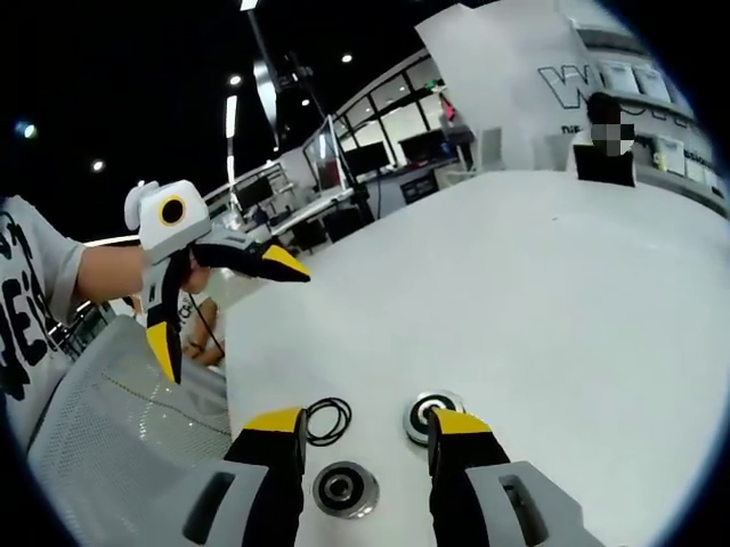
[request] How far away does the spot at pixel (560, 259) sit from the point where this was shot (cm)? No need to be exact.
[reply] I'd estimate 24 cm.
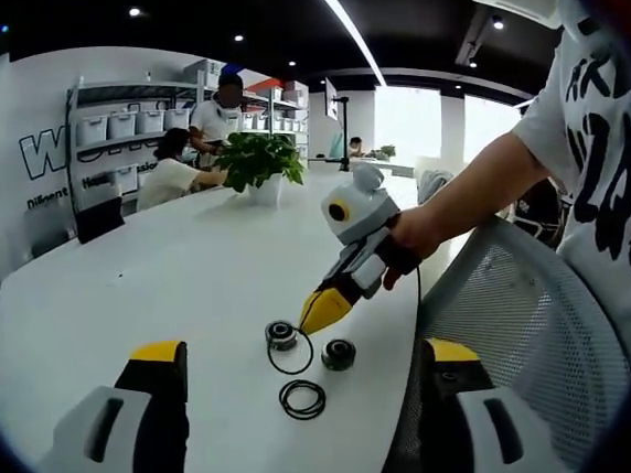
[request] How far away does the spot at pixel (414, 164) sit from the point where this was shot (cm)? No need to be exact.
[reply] I'd estimate 488 cm.
